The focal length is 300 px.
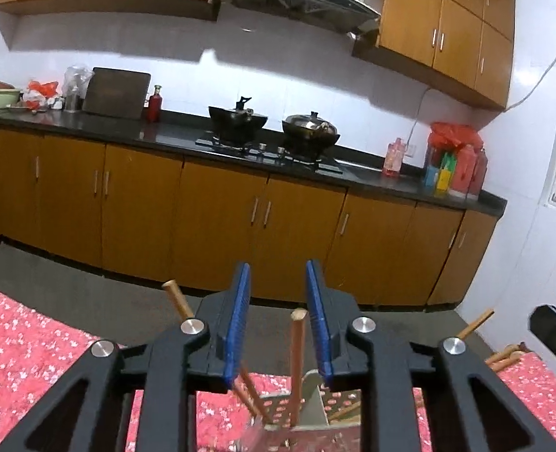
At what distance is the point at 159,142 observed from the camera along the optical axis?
46.93 inches

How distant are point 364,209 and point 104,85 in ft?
5.450

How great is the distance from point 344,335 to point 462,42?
2034mm

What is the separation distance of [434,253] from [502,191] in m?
0.692

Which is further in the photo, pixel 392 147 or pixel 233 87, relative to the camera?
pixel 392 147

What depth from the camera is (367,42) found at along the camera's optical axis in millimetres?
1445

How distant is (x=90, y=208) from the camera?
1231 mm

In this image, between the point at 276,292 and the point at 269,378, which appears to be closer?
the point at 269,378

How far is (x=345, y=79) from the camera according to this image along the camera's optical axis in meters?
1.704

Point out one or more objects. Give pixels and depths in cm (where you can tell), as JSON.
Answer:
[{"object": "perforated metal utensil holder", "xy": [303, 436], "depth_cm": 20.8}, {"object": "wooden chopstick", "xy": [296, 364]}]

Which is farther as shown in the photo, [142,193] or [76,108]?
[76,108]

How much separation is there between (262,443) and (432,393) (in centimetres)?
21.5

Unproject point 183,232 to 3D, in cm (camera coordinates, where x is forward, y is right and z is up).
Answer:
(134.2, -43.8, -3.5)

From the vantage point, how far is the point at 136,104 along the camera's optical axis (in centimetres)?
153.9

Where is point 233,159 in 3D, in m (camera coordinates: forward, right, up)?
(1.247, -0.192, 0.284)

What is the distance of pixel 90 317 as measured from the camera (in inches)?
43.40

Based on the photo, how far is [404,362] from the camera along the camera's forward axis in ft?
0.216

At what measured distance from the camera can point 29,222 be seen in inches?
47.48
